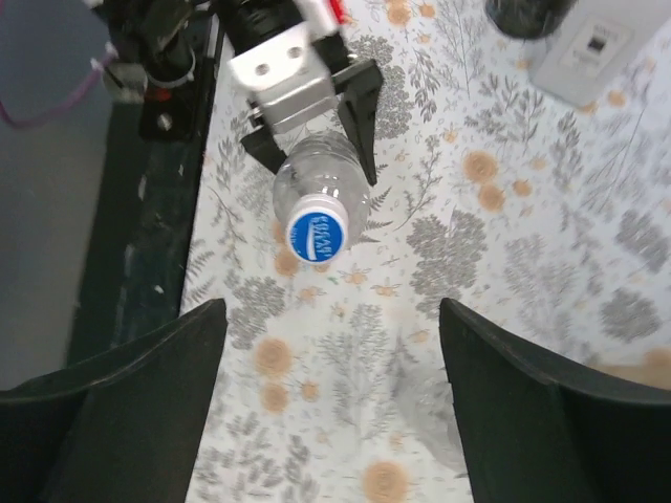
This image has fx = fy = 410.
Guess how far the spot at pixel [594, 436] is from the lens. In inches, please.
2.3in.

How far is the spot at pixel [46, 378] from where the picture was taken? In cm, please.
7.9cm.

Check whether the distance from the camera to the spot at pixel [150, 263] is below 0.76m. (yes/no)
Yes.

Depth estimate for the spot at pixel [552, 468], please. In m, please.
0.071m.

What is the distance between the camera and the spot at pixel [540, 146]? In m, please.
0.494m.

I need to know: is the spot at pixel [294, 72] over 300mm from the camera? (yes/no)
No.

